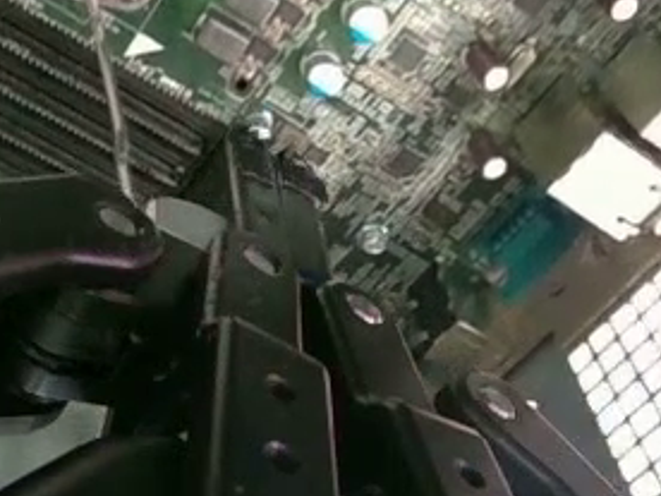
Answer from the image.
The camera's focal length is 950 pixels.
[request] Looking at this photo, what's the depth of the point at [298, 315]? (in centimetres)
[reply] 11.4 cm.
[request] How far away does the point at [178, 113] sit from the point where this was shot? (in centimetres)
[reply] 21.2 cm.
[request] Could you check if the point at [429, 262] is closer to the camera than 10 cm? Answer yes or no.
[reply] No.
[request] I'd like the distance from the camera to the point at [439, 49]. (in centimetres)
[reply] 21.3 cm.
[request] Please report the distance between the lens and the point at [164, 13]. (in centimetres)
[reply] 20.1 cm.
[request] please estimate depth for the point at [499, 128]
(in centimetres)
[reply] 22.5 cm.
